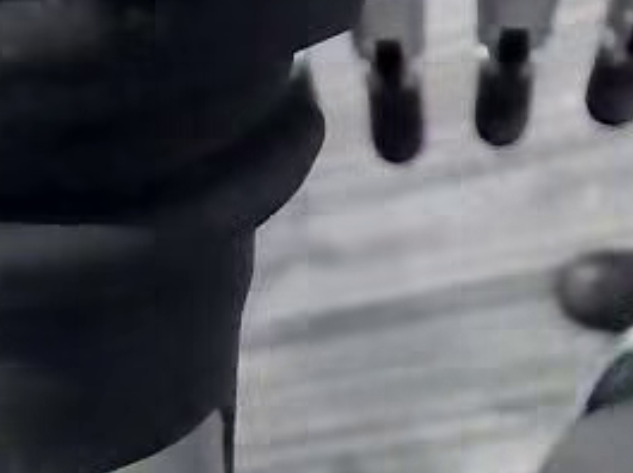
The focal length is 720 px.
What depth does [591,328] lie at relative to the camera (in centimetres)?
52.9

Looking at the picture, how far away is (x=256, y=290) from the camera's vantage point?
669 millimetres

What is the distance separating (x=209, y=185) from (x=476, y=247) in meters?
0.53

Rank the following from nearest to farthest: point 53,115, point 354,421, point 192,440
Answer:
point 53,115, point 192,440, point 354,421

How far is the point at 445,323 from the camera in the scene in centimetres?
58.4

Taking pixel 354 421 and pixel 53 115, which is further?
pixel 354 421

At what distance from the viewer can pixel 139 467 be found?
7.6 centimetres

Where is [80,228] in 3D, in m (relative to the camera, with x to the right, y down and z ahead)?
(-0.018, -0.001, 0.061)

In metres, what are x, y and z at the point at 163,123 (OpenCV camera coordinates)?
(-0.012, -0.009, 0.058)

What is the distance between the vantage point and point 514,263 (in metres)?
0.56

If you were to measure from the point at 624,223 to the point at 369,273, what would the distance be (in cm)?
21.7

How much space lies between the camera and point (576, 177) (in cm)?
54.0

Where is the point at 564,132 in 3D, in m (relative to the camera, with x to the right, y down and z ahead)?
(0.196, -0.082, 0.546)

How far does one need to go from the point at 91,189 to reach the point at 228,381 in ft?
0.10

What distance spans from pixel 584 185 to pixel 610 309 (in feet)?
0.32

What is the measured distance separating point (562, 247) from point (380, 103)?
0.41 m

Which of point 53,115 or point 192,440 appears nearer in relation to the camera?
point 53,115

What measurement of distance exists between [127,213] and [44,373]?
0.02 metres

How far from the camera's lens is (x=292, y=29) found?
61 mm

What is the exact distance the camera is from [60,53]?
5.1cm

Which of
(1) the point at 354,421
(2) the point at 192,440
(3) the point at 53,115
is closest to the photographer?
(3) the point at 53,115

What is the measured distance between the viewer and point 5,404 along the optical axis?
0.07m

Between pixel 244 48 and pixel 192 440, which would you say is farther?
pixel 192 440
